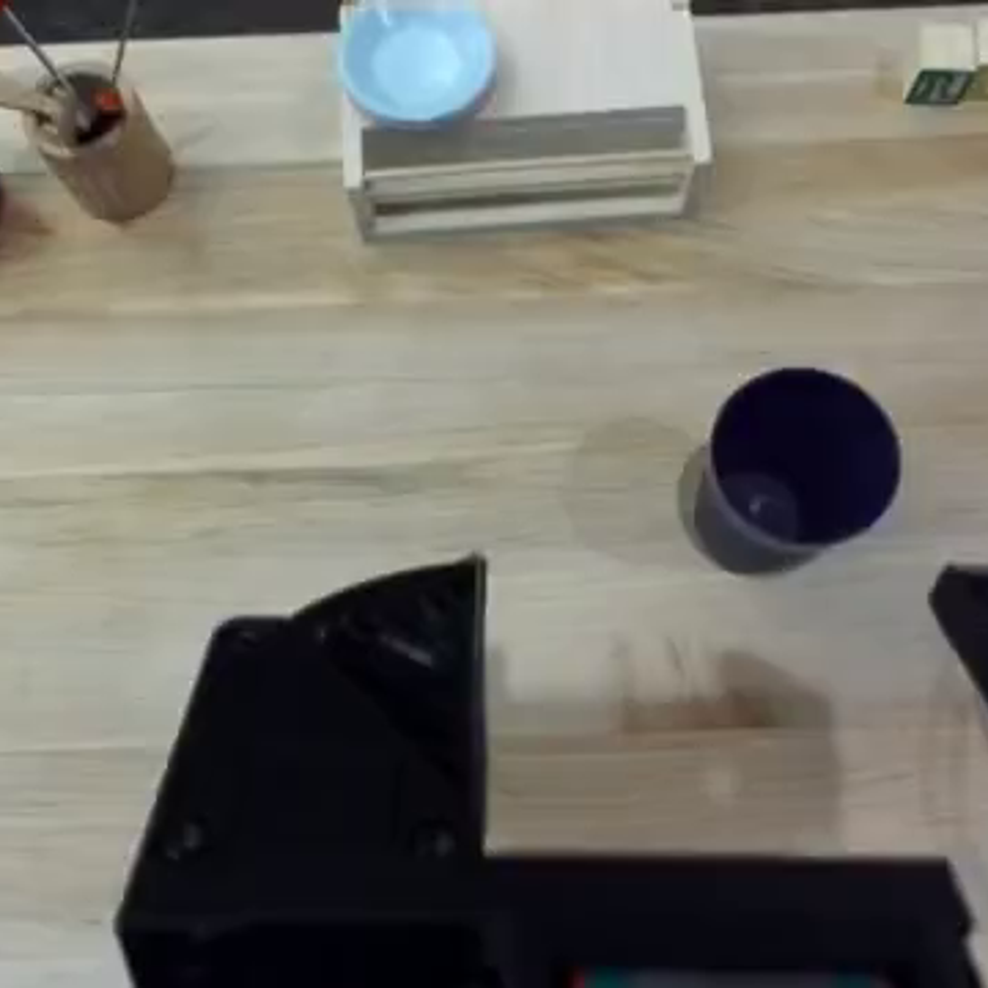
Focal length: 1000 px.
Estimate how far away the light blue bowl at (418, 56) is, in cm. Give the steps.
Actual span ≈ 7.8 cm
Edge pixels: (338, 64), (495, 64)
Span in pixels = 495 - 338 = 157 px
Distance = focal length · actual span / span in pixels = 1000 · 7.8 / 157 = 49.7 cm
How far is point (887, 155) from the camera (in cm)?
55.5
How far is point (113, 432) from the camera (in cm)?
52.3
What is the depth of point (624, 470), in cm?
50.8
